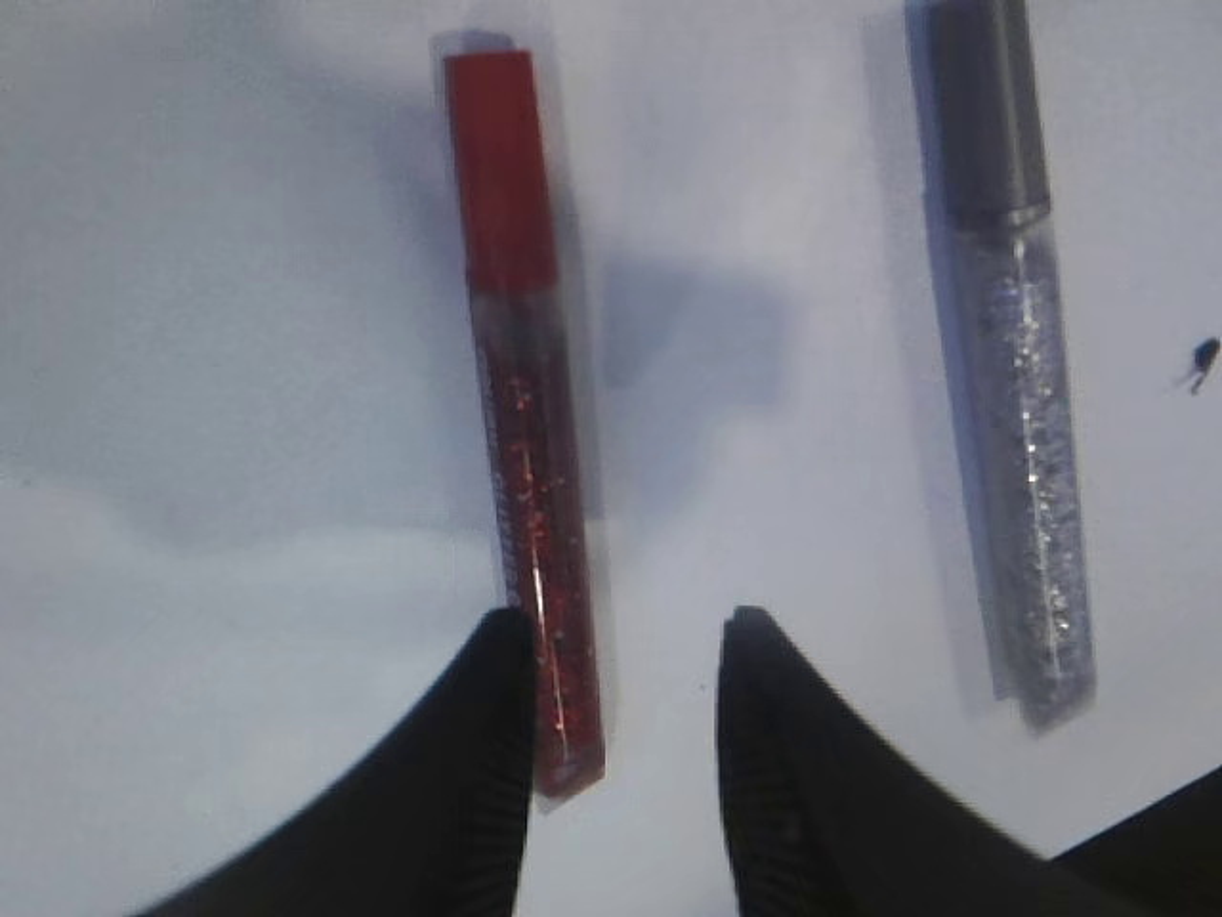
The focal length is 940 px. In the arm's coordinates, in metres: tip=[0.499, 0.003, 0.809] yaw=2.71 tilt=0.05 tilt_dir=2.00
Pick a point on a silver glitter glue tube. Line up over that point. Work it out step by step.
Silver glitter glue tube: at (995, 176)
Spot straight below the gripper: (617, 513)
Gap right in the picture ~ 0.054 m
Gap up in the picture ~ 0.057 m
Picture right, in the arm's axes = (cos(yaw), sin(yaw)) = (cos(2.71), sin(2.71)) = (-0.908, 0.418)
Picture up, in the arm's axes = (-sin(yaw), cos(yaw)) = (-0.418, -0.908)
Move = gap right * picture right + gap up * picture up = 0.054 * (-0.908, 0.418) + 0.057 * (-0.418, -0.908) = (-0.073, -0.029) m
Target = tip + move = (0.499, 0.003) + (-0.073, -0.029) = (0.426, -0.026) m
Length of the move = sqrt((-0.073)**2 + (-0.029)**2) = 0.079 m
Lined up before moving (within 0.02 m)? 0.079 >= 0.02, so no
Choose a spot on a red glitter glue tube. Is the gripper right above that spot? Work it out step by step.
Red glitter glue tube: at (489, 86)
Spot straight below the gripper: (617, 513)
Gap right in the picture ~ -0.017 m
Gap up in the picture ~ 0.069 m
Picture right, in the arm's axes = (cos(yaw), sin(yaw)) = (cos(2.71), sin(2.71)) = (-0.908, 0.418)
Picture up, in the arm's axes = (-sin(yaw), cos(yaw)) = (-0.418, -0.908)
Move = gap right * picture right + gap up * picture up = -0.017 * (-0.908, 0.418) + 0.069 * (-0.418, -0.908) = (-0.013, -0.070) m
Target = tip + move = (0.499, 0.003) + (-0.013, -0.070) = (0.486, -0.067) m
Length of the move = sqrt((-0.013)**2 + (-0.070)**2) = 0.071 m
Lined up (within 0.02 m)? 0.071 >= 0.02, so no
